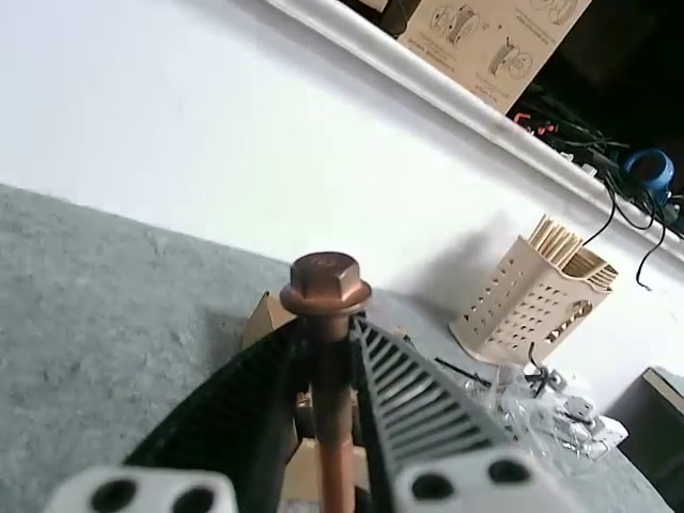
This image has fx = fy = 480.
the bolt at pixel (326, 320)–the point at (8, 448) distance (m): 0.22
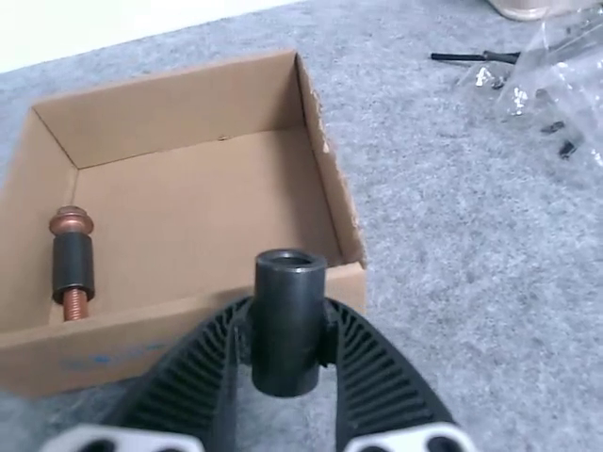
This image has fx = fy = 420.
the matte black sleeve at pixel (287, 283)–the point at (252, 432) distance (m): 0.09
